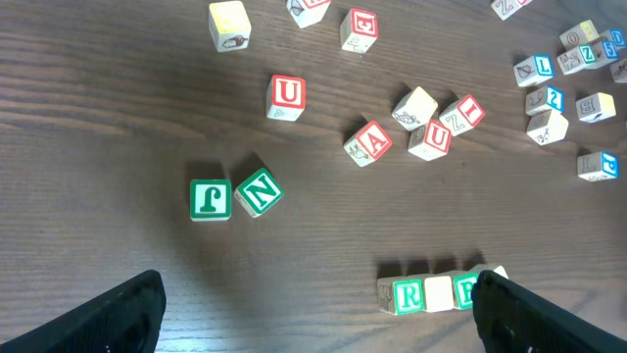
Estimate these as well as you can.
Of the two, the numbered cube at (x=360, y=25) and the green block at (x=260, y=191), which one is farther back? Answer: numbered cube
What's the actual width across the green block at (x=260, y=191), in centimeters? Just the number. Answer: 3.4
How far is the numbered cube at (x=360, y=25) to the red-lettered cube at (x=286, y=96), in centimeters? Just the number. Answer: 11.9
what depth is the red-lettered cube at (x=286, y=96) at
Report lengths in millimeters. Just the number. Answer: 286
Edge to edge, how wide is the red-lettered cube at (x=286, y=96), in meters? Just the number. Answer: 0.034
